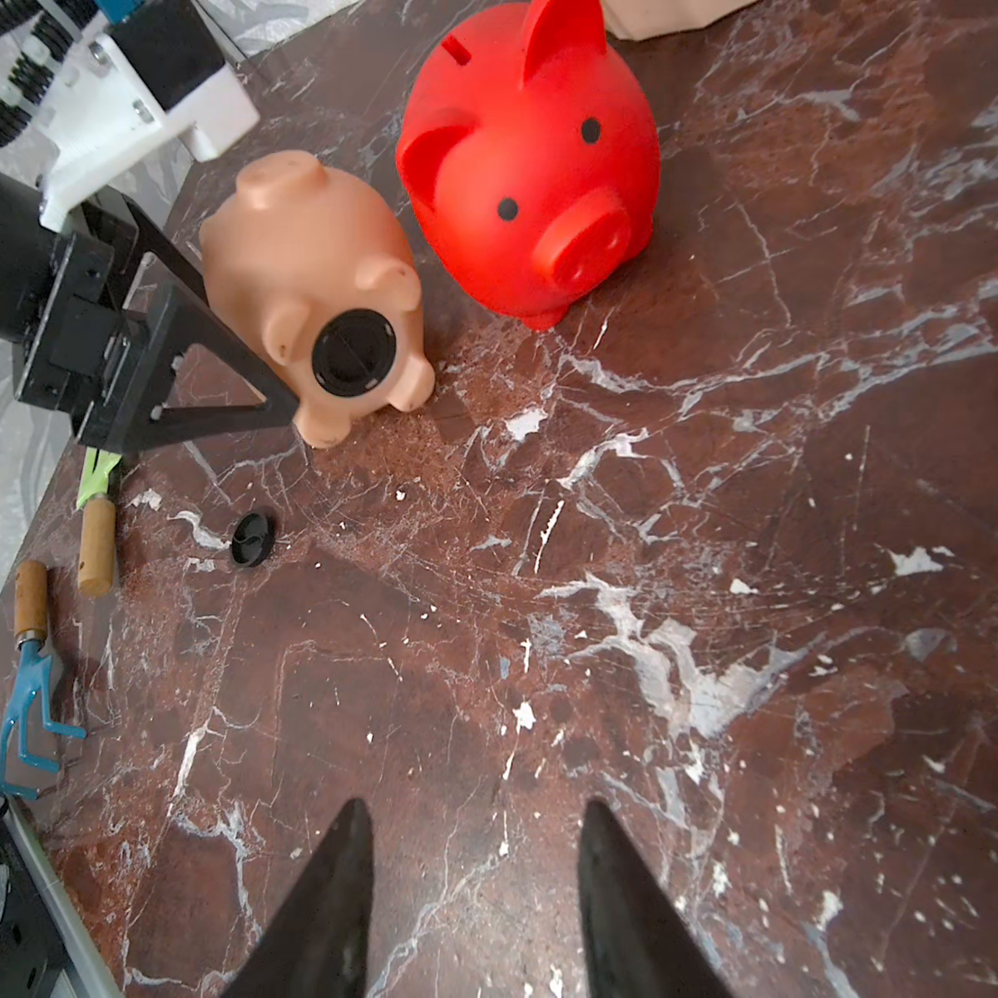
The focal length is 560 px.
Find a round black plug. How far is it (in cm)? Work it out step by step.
Location: (352, 351)
Edges: (312, 353), (396, 353)
Size in the image = 396 − 312 = 84 px
Physical size ≈ 4.2 cm
Depth = focal length × physical size / size in the image = 560 × 4.2 / 84 = 28.0 cm
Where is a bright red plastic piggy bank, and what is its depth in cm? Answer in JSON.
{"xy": [531, 164], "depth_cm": 19.8}
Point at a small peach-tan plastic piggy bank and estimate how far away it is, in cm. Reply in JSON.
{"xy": [310, 259], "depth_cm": 25.4}
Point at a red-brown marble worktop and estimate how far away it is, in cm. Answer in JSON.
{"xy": [813, 605], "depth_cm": 18.7}
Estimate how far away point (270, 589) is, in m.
0.340
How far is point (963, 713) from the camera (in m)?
0.159
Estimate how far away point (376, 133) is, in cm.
43.3
